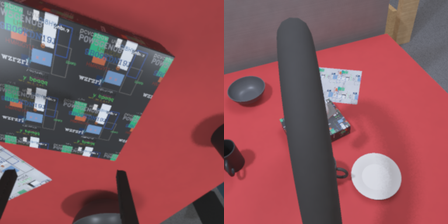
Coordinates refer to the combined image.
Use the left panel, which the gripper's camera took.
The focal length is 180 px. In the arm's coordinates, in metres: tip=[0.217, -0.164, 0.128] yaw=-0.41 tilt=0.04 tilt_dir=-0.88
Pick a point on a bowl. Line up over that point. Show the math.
Bowl: at (98, 222)
Where the gripper would land: (73, 107)
Offset right in the image ≈ 0.042 m
Offset up in the image ≈ -0.376 m
Image right, in the arm's axes = (cos(yaw), sin(yaw)) = (cos(-0.41), sin(-0.41)) = (0.917, -0.399)
Image up, in the arm's axes = (-sin(yaw), cos(yaw)) = (0.399, 0.917)
Move = offset right · image right + offset up · image up = 0.042 · (0.917, -0.399) + (-0.376) · (0.399, 0.917) = (-0.112, -0.362) m
New position = tip + move = (0.217, -0.164) + (-0.112, -0.362) = (0.105, -0.526) m
Length of the move = √((-0.112)² + (-0.362)²) = 0.379 m
Already lined up (within 0.02 m)? 0.379 ≥ 0.02, so no
